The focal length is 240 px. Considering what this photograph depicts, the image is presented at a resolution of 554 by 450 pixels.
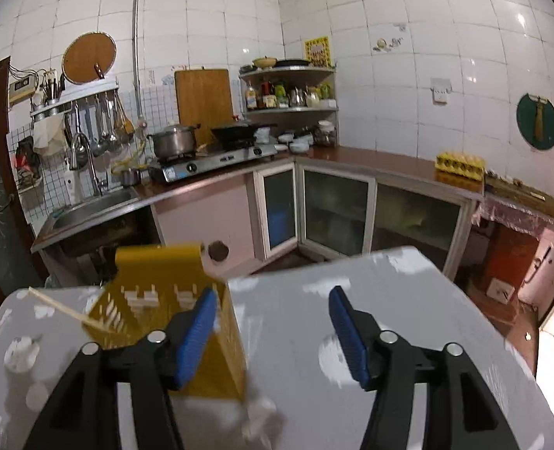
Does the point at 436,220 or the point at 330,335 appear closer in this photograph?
the point at 330,335

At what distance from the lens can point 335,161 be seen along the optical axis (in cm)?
128.6

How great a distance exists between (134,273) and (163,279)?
0.035 m

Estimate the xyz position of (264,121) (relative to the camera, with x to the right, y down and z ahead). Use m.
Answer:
(-0.102, -0.863, 1.864)

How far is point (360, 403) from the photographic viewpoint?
20.1 centimetres

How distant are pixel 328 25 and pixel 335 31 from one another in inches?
3.94

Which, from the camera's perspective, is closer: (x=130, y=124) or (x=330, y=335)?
(x=330, y=335)

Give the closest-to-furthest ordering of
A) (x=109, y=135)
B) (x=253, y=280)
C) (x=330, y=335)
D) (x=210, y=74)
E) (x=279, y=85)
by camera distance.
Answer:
(x=330, y=335) < (x=253, y=280) < (x=109, y=135) < (x=210, y=74) < (x=279, y=85)

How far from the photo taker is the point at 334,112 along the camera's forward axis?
5.640 ft

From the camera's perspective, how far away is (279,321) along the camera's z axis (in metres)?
0.326

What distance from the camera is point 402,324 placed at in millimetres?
295

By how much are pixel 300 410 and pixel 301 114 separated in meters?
2.001

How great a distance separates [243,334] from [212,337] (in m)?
0.155

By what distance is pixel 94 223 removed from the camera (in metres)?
0.770

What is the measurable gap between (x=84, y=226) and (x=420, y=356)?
42.28 inches

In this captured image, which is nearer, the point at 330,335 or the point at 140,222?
the point at 330,335

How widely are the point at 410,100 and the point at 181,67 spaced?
156.0 centimetres

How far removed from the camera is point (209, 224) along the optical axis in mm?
1242

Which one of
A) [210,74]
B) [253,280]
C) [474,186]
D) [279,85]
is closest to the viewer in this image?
[253,280]

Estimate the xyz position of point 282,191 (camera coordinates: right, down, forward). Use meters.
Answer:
(0.033, -0.207, 1.480)

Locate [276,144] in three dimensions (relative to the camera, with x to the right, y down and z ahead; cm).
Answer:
(-0.6, -62.1, 178.3)

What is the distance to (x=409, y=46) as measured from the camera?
1.064 m

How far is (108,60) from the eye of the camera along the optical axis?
92.6 centimetres
